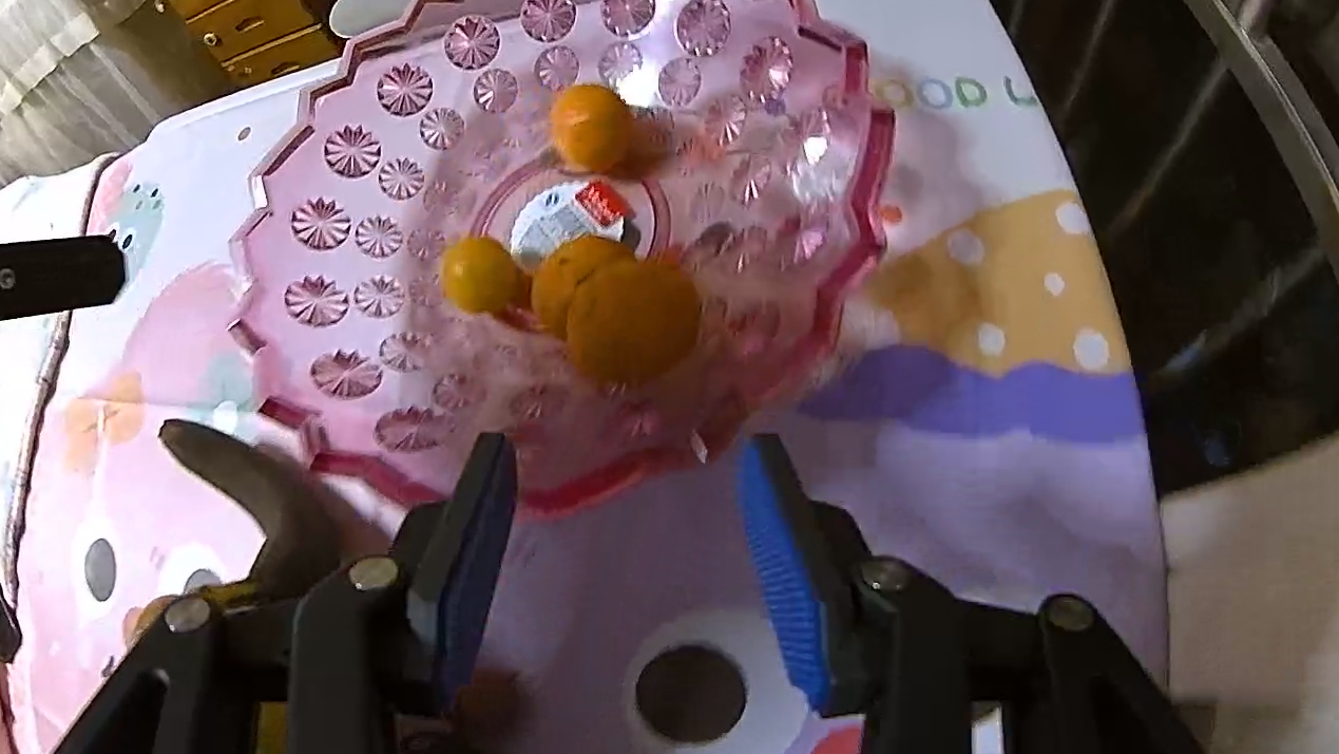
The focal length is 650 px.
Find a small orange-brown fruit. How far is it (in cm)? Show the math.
Location: (551, 281)
Opposite edges: (536, 316), (609, 238)
Size in the image = √((609 − 536)² + (316 − 238)²) = 107 px
Physical size ≈ 4.1 cm
Distance from the camera = focal length × physical size ÷ size in the image = 650 × 4.1 ÷ 107 = 24.9 cm
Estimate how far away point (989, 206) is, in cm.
26.0
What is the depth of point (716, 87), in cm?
28.9
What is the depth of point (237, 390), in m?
0.307
